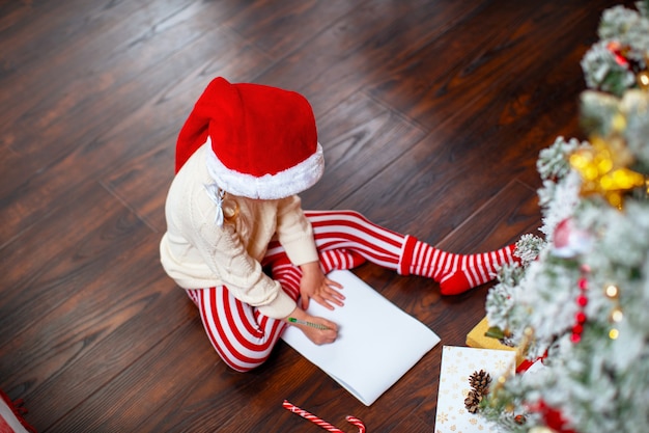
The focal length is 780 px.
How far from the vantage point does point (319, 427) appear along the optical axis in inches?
51.4

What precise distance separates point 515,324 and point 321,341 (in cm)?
63

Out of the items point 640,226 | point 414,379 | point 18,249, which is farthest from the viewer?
point 18,249

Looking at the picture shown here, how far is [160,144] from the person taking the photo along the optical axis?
5.65 feet

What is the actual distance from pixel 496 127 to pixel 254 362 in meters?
0.73

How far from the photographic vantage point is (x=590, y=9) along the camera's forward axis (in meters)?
1.86

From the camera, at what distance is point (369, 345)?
1.36 metres

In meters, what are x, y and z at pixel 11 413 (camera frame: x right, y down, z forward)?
(-0.46, 0.29, 1.16)

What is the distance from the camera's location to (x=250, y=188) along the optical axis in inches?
43.0

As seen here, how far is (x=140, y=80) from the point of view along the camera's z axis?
1.85 metres

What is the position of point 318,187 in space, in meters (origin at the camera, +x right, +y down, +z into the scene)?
(-0.01, -0.06, 1.62)

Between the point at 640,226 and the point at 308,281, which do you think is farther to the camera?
the point at 308,281

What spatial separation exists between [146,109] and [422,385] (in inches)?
36.0

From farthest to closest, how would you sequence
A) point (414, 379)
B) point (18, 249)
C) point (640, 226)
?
point (18, 249)
point (414, 379)
point (640, 226)

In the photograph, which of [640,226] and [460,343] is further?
[460,343]

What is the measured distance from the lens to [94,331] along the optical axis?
1.45m

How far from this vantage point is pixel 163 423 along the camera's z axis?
52.5 inches

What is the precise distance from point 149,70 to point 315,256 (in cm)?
75

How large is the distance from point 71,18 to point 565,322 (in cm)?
168

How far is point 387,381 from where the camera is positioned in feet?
4.36

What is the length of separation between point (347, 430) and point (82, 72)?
43.7 inches

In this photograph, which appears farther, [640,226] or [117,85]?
[117,85]

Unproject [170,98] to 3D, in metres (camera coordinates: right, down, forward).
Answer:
(-0.36, -0.27, 1.81)
